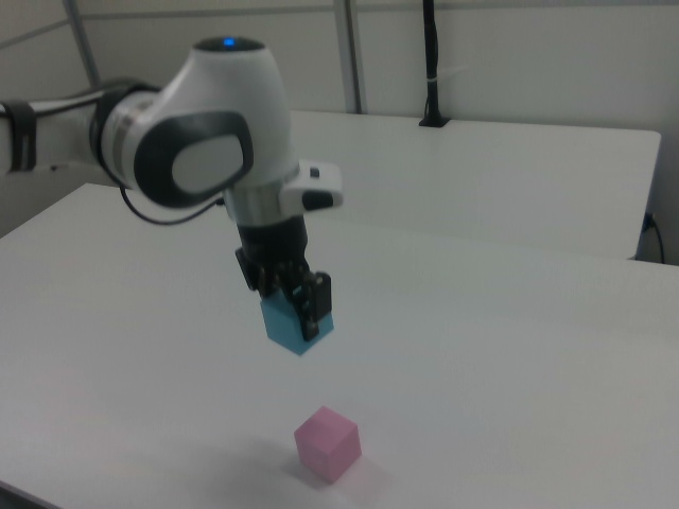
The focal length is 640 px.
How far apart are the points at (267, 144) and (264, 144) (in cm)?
0.4
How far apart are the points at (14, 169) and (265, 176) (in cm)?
23.0
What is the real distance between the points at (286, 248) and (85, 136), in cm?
23.0
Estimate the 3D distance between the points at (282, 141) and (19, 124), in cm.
23.8
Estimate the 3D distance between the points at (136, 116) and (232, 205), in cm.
13.7
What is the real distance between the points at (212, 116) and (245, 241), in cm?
16.7
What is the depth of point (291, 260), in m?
0.709
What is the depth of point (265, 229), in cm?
68.4
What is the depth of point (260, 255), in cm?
70.0
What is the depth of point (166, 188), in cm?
56.8
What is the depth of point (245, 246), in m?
0.708
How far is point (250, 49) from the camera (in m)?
0.589
